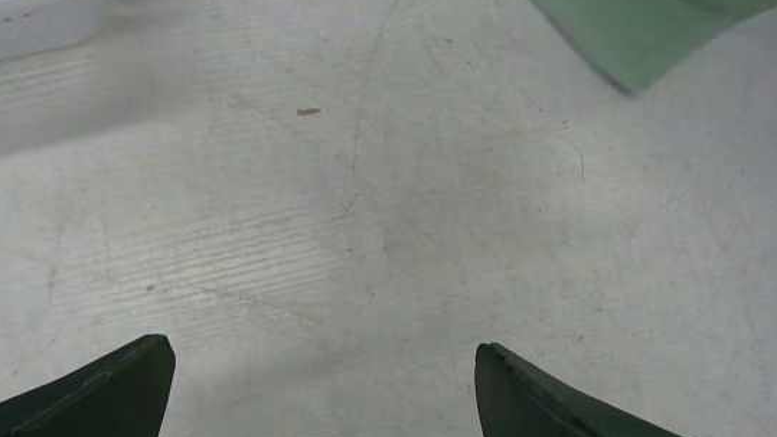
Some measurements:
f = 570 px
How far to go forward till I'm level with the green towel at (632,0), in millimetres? 265 mm
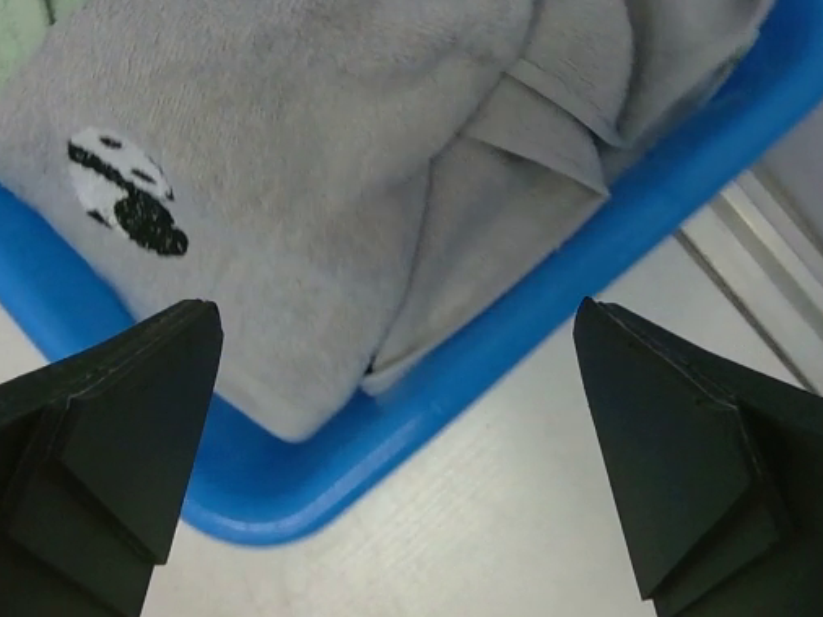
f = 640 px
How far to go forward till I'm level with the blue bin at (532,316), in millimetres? 39 mm
